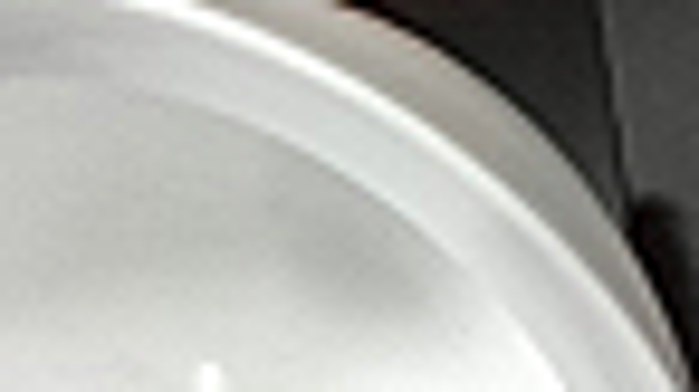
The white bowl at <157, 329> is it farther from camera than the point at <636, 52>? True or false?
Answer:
false
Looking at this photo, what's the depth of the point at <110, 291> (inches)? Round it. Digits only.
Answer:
7
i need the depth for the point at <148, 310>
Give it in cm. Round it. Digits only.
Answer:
18
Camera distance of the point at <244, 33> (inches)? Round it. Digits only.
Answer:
5
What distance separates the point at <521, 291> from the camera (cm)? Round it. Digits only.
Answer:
12
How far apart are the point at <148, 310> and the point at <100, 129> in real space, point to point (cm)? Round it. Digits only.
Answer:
4
